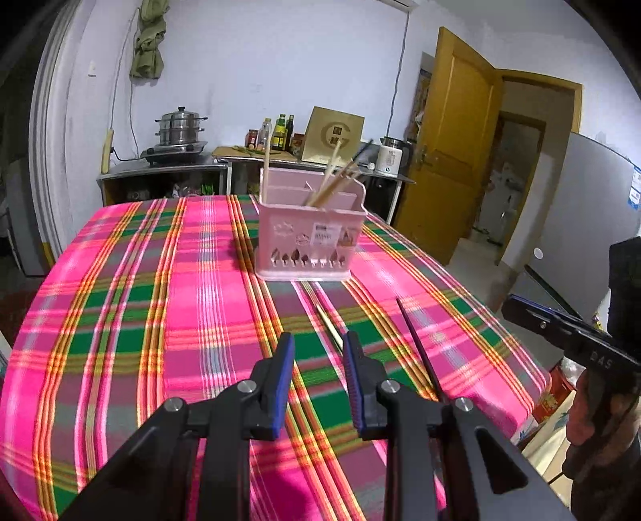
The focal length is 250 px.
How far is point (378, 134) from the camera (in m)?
1.581
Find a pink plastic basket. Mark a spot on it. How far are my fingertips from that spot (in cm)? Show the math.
Where the fingertips would meet: at (316, 339), depth ≈ 13.1 cm
Pink plastic basket: at (303, 243), depth ≈ 32.4 cm
Forward = object depth − fingertip depth = 32.4 − 13.1 = 19.3 cm
Right of the fingertips ≈ -1.7 cm
Down from the fingertips ≈ -7.7 cm
Total distance = √(forward² + right² + down²) = √(19.3² + (-1.7)² + (-7.7)²) = 20.8 cm
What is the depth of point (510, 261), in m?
2.353
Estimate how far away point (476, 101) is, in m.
1.186
